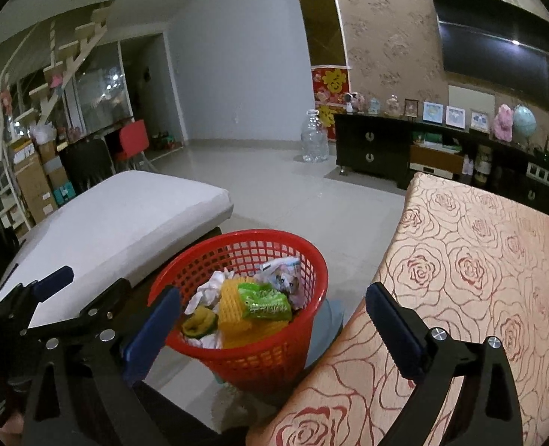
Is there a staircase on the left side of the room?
Yes, there is.

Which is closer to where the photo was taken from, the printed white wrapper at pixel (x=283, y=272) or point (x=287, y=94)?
The printed white wrapper at pixel (x=283, y=272)

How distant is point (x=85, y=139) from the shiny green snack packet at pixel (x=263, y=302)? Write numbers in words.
Eight feet

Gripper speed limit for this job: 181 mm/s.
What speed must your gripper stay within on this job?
My gripper must stay within 181 mm/s.

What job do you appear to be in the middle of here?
Putting rubbish in a bin

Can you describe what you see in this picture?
Two black gripper fingers are open in front of a red tub holding crumpled wrappers, between a white padded surface and a patterned beige one, with a dark cabinet of ornaments further back in the room.

